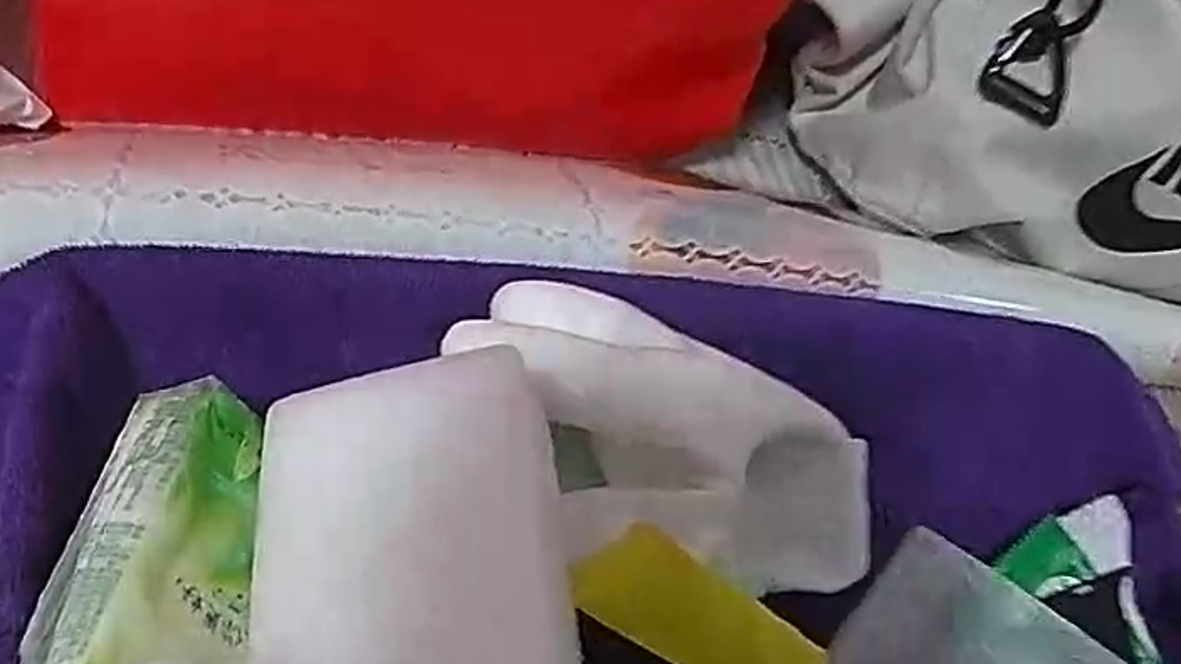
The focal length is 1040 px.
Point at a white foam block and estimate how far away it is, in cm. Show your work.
Position in the image: (410, 607)
Endpoints: (251, 622), (566, 580)
Size in pixels = sqrt((566 - 251)^2 + (622 - 580)^2) = 318 px
True size ≈ 5.2 cm
Depth = focal length * true size / size in pixels = 1040 * 5.2 / 318 = 17.0 cm
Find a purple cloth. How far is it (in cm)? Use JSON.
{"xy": [998, 424], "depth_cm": 28.8}
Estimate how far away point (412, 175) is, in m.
0.261
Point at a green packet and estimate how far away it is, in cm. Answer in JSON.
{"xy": [140, 614], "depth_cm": 16.0}
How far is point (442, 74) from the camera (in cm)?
29.0
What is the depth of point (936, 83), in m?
0.303
